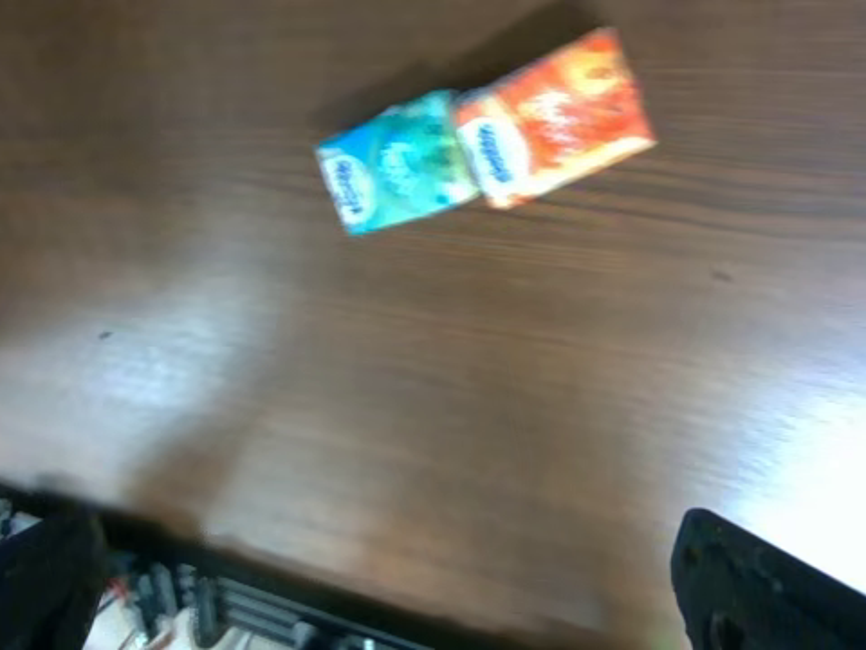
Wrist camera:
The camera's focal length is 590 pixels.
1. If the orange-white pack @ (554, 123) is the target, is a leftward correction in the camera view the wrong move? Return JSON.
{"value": "yes"}
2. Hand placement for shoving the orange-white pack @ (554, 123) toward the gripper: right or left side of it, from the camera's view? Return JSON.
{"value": "right"}
